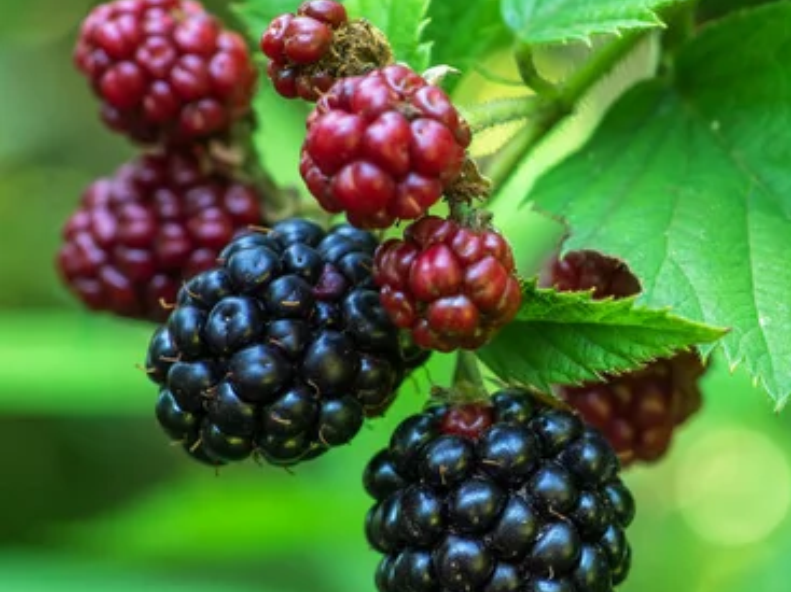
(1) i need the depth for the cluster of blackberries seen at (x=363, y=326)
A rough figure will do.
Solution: 17 centimeters
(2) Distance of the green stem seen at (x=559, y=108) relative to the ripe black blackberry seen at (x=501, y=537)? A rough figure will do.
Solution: 4 centimeters
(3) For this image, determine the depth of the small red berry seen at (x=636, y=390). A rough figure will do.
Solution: 19 centimeters
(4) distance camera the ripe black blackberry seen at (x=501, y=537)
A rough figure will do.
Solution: 17 centimeters
